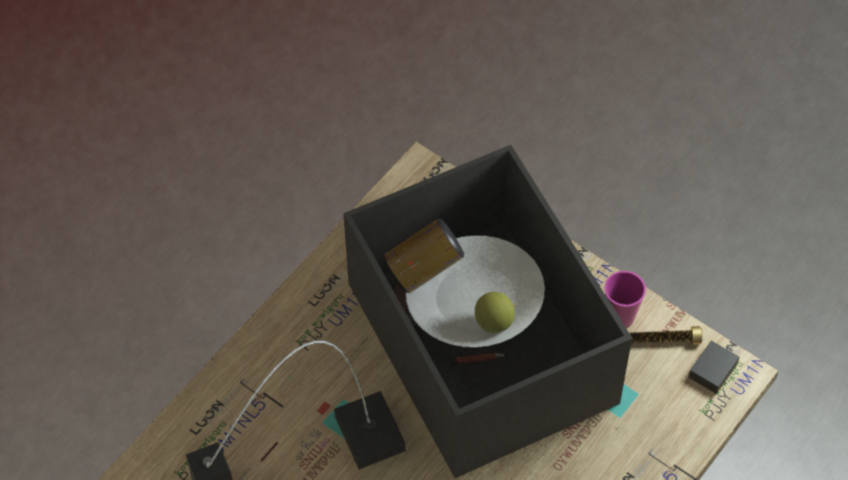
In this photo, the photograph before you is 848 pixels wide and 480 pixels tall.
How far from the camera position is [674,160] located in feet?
13.397

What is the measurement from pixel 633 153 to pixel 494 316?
124.4 cm

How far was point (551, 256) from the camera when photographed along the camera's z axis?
3.090m

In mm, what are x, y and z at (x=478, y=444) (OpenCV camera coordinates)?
(84, 317, 2951)

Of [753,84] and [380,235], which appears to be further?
[753,84]

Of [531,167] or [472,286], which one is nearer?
[472,286]

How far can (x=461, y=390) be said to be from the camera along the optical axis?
10.157 ft

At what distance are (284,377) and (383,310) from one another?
0.715 ft

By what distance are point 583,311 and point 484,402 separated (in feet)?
0.957

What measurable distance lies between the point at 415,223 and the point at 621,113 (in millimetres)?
1139

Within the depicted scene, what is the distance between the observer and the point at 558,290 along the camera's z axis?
3127 millimetres

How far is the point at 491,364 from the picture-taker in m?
3.121

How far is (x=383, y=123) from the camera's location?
162.87 inches

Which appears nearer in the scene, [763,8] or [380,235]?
[380,235]

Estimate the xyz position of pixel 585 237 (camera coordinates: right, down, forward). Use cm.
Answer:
(33.8, -0.5, 398.1)

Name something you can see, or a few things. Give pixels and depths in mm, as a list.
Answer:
- bolt (669,336): 3126 mm
- can (423,256): 2966 mm

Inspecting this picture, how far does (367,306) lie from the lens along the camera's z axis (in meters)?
3.130

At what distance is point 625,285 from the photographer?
3.134 m
